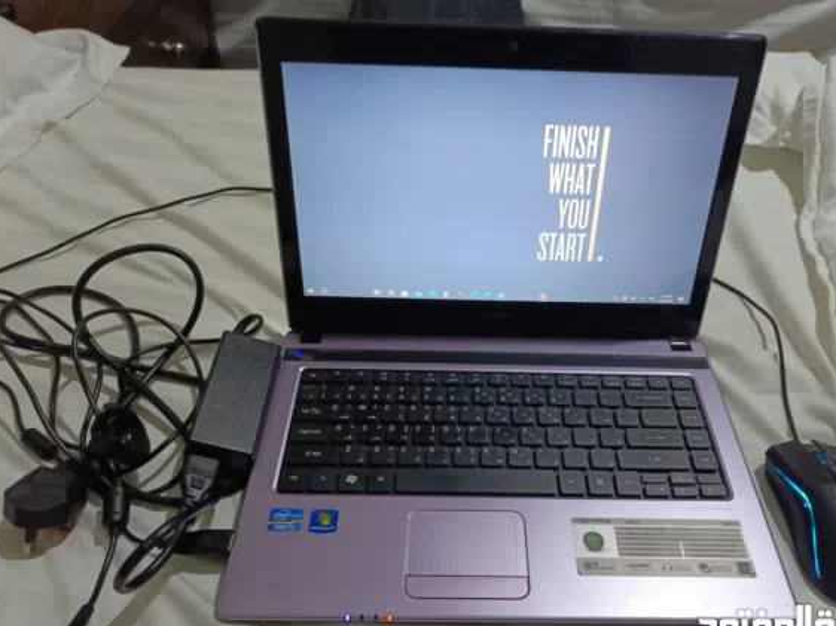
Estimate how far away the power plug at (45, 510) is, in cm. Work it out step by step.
Opposite edges: (13, 526), (82, 475)
Physical size ~ 5.7 cm
Apparent size = sqrt((82 - 13)**2 + (526 - 475)**2) = 86 px
Focal length ~ 660 px
Depth = focal length * physical size / apparent size = 660 * 5.7 / 86 = 43.7 cm
